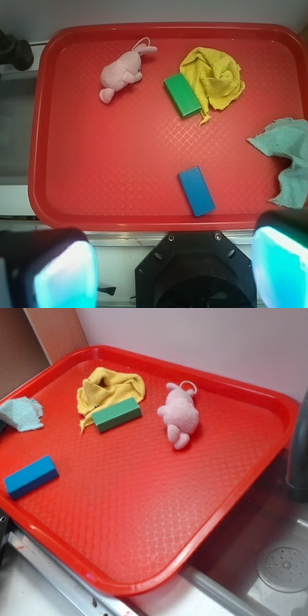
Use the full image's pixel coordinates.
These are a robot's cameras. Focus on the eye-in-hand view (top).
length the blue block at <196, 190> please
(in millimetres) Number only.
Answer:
61
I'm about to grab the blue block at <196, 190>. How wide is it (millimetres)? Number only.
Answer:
29
